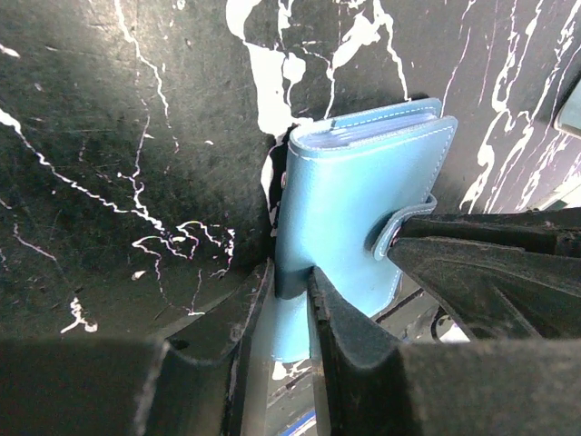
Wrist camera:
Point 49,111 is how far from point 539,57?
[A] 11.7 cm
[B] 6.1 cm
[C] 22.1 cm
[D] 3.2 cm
C
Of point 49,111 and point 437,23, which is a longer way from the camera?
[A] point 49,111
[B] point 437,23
B
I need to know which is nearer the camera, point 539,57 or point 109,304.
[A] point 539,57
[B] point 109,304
B
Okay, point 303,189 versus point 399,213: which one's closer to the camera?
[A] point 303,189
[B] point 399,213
A
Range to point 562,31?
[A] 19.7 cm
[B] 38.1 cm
A
